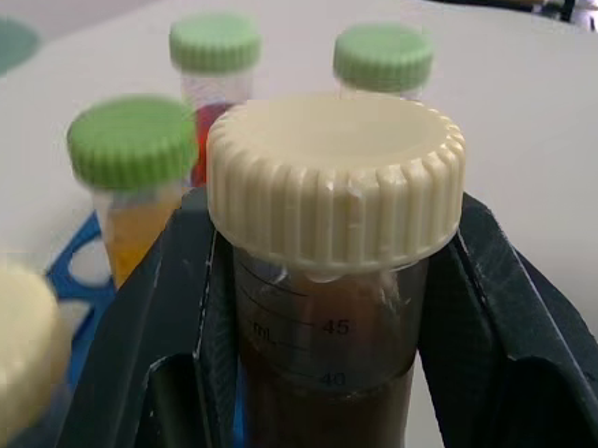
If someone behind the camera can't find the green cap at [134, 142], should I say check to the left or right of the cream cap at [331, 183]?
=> left
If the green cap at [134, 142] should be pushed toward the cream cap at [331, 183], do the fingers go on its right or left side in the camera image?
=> left
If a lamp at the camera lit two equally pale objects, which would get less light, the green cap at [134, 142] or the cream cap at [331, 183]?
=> the green cap
